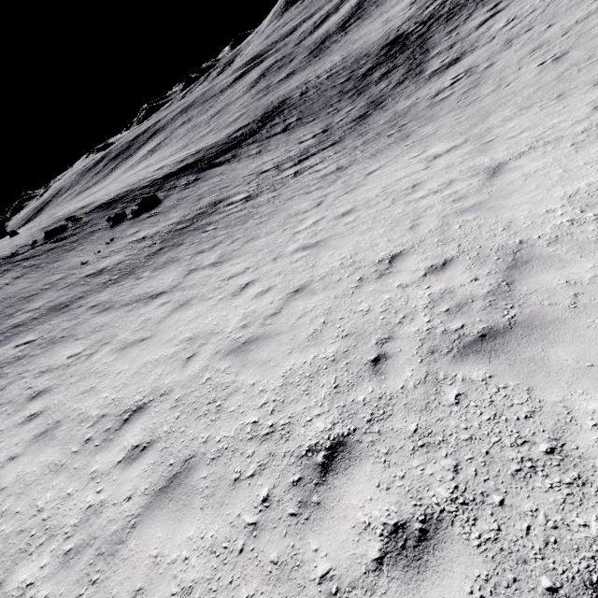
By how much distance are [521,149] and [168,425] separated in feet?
34.4

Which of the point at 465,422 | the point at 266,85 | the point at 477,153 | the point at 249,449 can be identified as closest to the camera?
the point at 465,422

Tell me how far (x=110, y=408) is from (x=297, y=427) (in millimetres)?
4324

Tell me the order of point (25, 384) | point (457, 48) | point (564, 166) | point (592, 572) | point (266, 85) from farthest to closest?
point (266, 85) > point (457, 48) > point (25, 384) > point (564, 166) > point (592, 572)

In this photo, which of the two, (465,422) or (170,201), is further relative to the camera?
(170,201)

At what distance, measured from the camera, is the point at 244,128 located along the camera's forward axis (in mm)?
34156

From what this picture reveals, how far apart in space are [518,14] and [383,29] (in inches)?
819

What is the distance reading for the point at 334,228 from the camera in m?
9.27

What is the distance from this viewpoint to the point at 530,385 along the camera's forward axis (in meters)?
3.09

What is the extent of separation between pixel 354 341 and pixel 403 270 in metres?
1.98

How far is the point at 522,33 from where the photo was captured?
1661cm

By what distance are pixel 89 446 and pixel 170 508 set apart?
106 inches

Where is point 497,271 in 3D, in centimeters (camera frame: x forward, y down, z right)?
(468, -43, 311)

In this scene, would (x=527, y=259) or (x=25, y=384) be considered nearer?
(x=527, y=259)

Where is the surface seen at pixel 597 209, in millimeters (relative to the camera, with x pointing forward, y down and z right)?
(4766, -1422, 4758)

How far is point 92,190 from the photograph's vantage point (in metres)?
70.2

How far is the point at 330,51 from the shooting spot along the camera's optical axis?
4253cm

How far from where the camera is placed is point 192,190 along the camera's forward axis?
24.3 meters

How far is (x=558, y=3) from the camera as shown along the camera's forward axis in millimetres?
16641

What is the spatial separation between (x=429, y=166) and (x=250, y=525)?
35.6 ft

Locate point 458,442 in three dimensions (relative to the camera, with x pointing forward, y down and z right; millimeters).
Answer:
(2926, 1403, 1559)

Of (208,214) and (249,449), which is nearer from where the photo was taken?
(249,449)

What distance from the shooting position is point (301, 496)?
311cm
